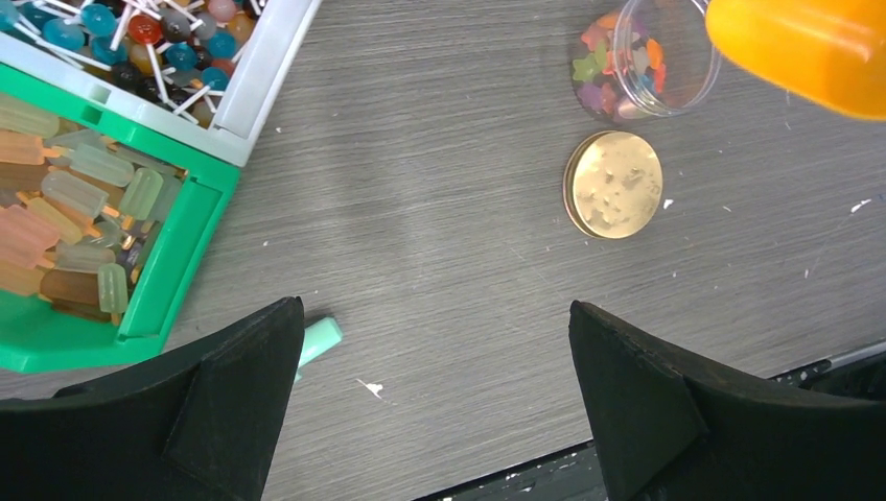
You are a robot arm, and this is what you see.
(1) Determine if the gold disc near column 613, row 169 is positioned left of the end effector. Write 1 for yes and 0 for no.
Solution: 0
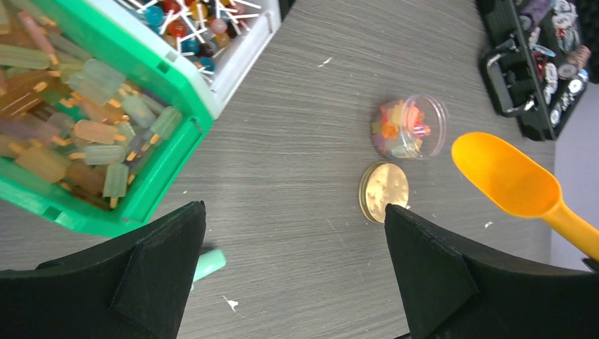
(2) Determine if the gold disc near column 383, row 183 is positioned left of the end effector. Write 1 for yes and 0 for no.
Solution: 0
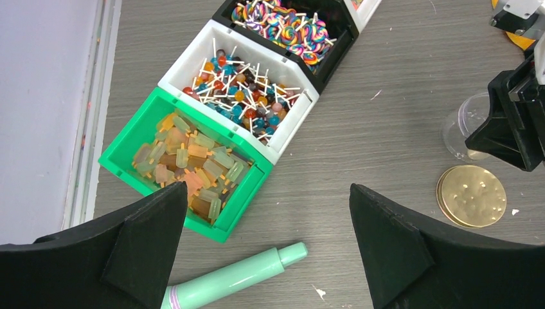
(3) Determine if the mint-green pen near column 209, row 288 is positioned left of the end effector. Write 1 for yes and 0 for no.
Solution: 1
